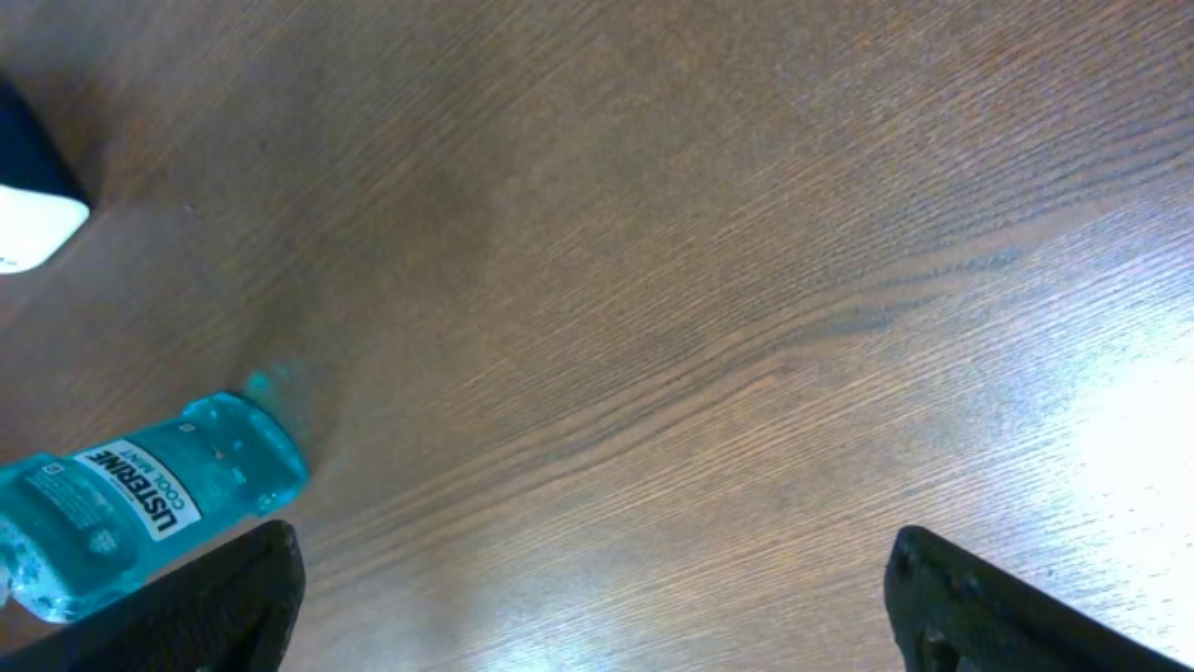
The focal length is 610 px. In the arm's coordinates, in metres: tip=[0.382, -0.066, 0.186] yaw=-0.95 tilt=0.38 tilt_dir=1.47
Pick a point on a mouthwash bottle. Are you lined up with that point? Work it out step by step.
Mouthwash bottle: pixel (109, 510)
Going straight down, the gripper lands at: (715, 338)
Gap right in the image ≈ -0.254 m
Gap up in the image ≈ -0.077 m
Image right, in the arm's axes = (cos(yaw), sin(yaw)) = (cos(-0.95), sin(-0.95)) = (0.582, -0.813)
Image up, in the arm's axes = (-sin(yaw), cos(yaw)) = (0.813, 0.582)
Move = gap right · image right + gap up · image up = -0.254 · (0.582, -0.813) + (-0.077) · (0.813, 0.582) = (-0.210, 0.162) m
New position = tip + move = (0.382, -0.066) + (-0.210, 0.162) = (0.172, 0.096) m
Length of the move = √((-0.210)² + 0.162²) = 0.265 m
Lined up (within 0.02 m)? 0.265 ≥ 0.02, so no
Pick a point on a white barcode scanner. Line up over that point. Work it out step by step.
White barcode scanner: pixel (43, 202)
Going straight down, the gripper lands at: (715, 338)
Gap right in the image ≈ -0.378 m
Gap up in the image ≈ 0.061 m
Image right, in the arm's axes = (cos(yaw), sin(yaw)) = (cos(-0.95), sin(-0.95)) = (0.582, -0.813)
Image up, in the arm's axes = (-sin(yaw), cos(yaw)) = (0.813, 0.582)
Move = gap right · image right + gap up · image up = -0.378 · (0.582, -0.813) + 0.061 · (0.813, 0.582) = (-0.170, 0.343) m
New position = tip + move = (0.382, -0.066) + (-0.170, 0.343) = (0.212, 0.277) m
Length of the move = √((-0.170)² + 0.343²) = 0.383 m
Already lined up (within 0.02 m)? 0.383 ≥ 0.02, so no
